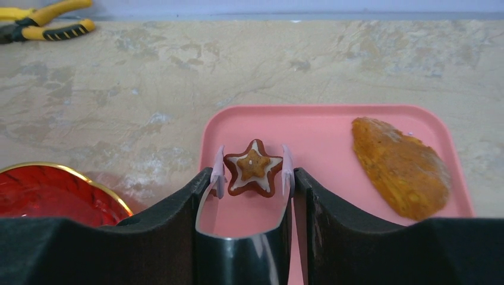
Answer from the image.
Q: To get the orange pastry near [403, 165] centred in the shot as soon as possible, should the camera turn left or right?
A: Right.
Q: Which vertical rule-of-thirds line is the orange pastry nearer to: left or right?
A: Right.
